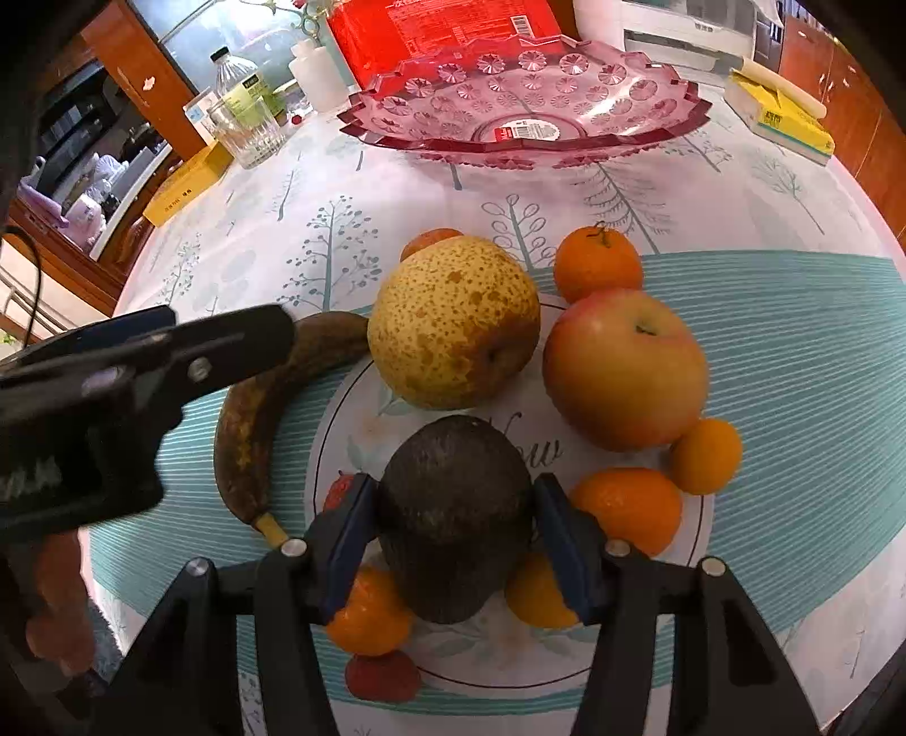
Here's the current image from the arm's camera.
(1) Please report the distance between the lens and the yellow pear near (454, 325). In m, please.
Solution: Looks like 0.112 meters.
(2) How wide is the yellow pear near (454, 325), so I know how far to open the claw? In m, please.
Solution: Best guess: 0.067 meters.
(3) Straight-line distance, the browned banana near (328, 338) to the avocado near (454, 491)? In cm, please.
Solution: 11.1 centimeters or so.
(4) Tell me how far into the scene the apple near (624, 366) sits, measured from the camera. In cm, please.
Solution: 10.0 centimeters from the camera.
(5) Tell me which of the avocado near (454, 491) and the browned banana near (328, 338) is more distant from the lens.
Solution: Probably the browned banana.
